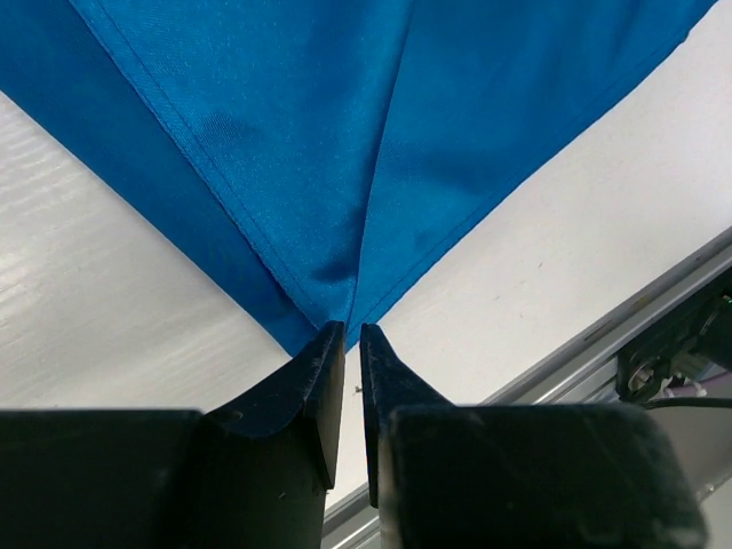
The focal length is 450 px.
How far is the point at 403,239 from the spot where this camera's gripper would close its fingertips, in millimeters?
49

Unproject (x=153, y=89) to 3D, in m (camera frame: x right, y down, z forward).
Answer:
(-0.059, -0.052, 0.121)

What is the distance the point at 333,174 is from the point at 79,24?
0.08 metres

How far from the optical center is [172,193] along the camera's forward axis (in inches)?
5.32

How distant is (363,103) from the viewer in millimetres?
147

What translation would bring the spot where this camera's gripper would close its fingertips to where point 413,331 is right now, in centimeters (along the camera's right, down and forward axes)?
(2.7, 0.8, 6.7)

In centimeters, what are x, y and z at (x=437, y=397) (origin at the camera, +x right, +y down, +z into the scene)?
(1.3, 2.2, 8.6)

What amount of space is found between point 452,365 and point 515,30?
160 millimetres

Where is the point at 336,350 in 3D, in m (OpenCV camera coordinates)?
(-0.009, 0.020, 0.130)

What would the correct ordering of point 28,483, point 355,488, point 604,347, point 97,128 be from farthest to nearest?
point 604,347 → point 355,488 → point 97,128 → point 28,483

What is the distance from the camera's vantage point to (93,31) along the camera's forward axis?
0.357ft

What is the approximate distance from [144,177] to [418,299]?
0.12 metres

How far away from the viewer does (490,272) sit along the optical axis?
0.22 m

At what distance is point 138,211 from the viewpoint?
0.13 meters

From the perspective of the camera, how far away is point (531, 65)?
169mm

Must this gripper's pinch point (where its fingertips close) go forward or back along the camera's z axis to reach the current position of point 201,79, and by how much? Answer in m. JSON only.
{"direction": "back", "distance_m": 0.025}

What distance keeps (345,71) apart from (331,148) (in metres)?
0.02

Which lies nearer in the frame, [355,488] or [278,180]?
[278,180]

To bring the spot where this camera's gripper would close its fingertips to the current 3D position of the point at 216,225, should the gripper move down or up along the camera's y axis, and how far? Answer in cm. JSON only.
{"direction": "up", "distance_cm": 3.4}

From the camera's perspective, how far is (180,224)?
0.14 m

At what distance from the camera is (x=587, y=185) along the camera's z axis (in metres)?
0.23

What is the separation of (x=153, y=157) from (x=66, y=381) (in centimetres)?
8.3

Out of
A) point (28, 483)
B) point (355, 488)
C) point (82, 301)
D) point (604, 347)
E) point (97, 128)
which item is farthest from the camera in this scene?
point (604, 347)

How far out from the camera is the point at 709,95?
237 mm

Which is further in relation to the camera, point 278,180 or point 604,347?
point 604,347

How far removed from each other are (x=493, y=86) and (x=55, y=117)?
0.462 ft

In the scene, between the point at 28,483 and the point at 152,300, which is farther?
the point at 152,300
